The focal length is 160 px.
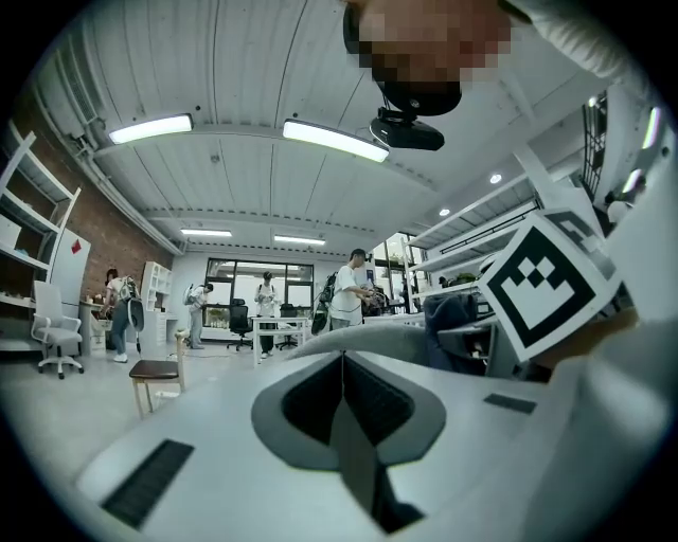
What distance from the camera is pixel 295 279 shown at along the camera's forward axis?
16.806 ft

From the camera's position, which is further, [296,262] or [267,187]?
[296,262]

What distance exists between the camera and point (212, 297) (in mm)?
4114

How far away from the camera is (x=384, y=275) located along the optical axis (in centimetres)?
659.8

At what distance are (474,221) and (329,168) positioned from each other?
7.264 ft

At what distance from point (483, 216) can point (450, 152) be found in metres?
1.088

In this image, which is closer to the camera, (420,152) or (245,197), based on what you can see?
(420,152)

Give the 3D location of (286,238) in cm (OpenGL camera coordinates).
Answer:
(-120.4, 76.3, -356.9)

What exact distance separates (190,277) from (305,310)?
12.476 feet

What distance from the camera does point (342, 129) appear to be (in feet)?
5.191

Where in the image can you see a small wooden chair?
(157, 372)

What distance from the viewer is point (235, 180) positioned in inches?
85.38

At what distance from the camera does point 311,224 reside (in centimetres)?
360.5

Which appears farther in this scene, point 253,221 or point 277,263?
point 277,263

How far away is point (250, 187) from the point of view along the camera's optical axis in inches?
94.03

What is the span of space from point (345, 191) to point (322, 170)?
614mm

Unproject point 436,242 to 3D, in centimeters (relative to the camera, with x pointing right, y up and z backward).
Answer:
(164.7, 47.9, -240.6)

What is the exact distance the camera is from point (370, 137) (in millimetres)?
1672
